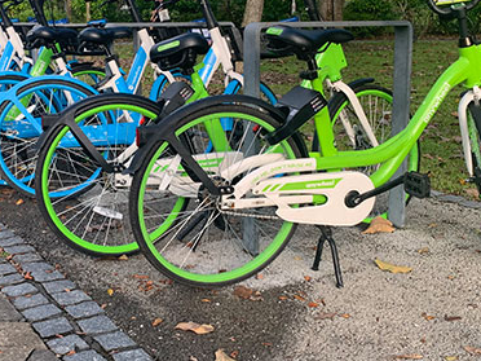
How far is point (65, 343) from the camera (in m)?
2.596
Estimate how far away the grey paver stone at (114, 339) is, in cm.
263.7
